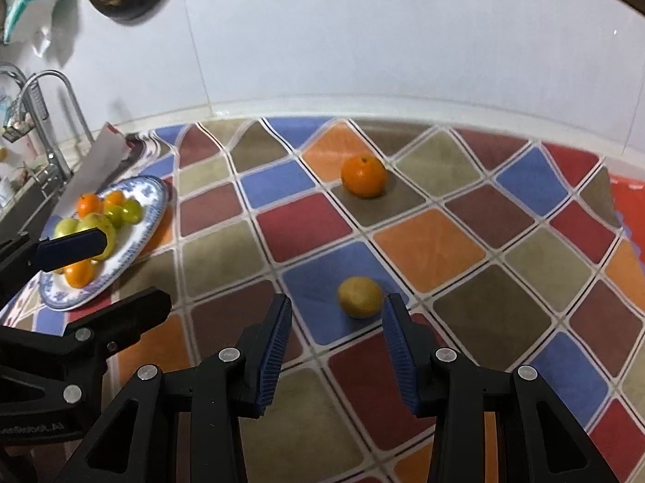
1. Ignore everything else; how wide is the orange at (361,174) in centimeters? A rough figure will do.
The breadth of the orange at (361,174) is about 4 centimetres.
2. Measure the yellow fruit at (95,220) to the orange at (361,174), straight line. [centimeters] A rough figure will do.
The estimated distance from the orange at (361,174) to the yellow fruit at (95,220) is 27 centimetres.
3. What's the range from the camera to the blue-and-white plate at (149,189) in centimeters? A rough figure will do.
From the viewpoint of this photo, the blue-and-white plate at (149,189) is 30 centimetres away.
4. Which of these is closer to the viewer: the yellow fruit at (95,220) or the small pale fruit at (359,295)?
Of the yellow fruit at (95,220) and the small pale fruit at (359,295), the lower depth value goes to the small pale fruit.
